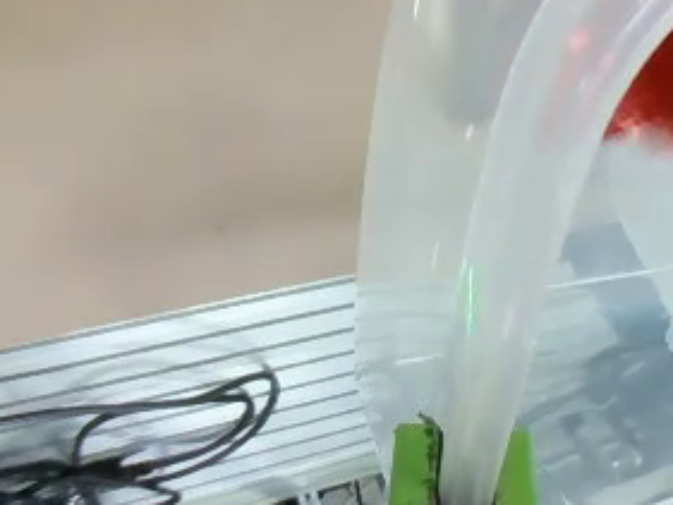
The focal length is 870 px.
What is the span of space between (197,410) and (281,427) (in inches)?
3.74

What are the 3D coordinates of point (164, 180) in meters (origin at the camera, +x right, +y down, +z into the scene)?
(-0.065, -0.027, 0.324)

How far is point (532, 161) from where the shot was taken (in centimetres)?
10.9

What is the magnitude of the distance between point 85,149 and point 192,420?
0.43 metres

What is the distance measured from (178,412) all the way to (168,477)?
66 millimetres

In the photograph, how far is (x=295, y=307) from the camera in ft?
2.14

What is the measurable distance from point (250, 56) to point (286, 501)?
64.2 cm

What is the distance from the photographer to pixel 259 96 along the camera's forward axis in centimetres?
31.3

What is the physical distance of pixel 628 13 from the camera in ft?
0.32

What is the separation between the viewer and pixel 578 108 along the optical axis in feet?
0.34

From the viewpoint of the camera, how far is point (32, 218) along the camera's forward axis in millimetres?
313

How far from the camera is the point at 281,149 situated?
0.34 m

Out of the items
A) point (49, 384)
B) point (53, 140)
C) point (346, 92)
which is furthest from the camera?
point (49, 384)

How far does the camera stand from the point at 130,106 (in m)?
0.29

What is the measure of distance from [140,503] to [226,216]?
469 mm

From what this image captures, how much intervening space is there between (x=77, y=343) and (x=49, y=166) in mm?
308

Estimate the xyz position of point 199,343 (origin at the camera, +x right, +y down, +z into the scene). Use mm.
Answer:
(-101, 67, 635)

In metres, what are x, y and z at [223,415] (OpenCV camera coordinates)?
(-0.094, 0.134, 0.706)

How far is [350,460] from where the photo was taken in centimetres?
84.4

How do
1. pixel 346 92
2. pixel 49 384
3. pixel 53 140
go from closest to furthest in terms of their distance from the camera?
pixel 53 140
pixel 346 92
pixel 49 384

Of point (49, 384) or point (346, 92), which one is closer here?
point (346, 92)

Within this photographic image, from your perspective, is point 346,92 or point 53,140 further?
point 346,92
